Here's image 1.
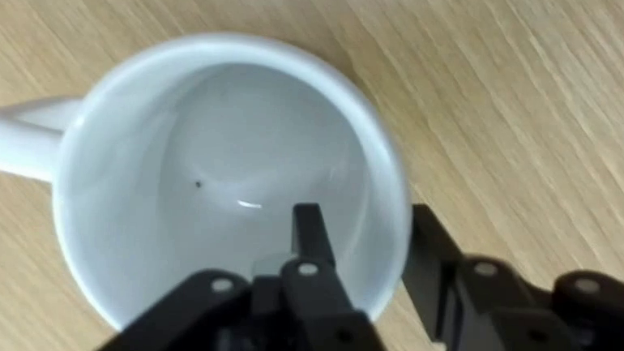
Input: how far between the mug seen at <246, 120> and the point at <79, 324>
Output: About 132 mm apart.
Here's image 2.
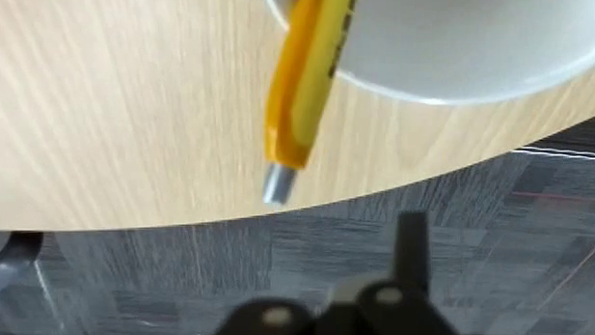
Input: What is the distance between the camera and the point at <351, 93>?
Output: Approximately 338 mm.
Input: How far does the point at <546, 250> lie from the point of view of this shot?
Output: I'd say 2023 mm.
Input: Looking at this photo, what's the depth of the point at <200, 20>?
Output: Maybe 305 mm.
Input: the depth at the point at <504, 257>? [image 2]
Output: The camera is 2076 mm from the point at <504, 257>.
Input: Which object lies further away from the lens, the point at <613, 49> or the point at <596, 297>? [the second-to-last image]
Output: The point at <613, 49> lies farther out.
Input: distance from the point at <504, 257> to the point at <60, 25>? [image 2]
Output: Around 1931 mm.
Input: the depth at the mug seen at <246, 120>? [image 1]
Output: Looks like 231 mm.
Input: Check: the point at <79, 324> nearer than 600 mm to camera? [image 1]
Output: yes
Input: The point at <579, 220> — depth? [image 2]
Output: Roughly 1851 mm from the viewpoint.
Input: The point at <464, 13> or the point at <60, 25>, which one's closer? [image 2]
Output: The point at <464, 13> is nearer the lens.
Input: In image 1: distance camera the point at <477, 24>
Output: About 223 mm.
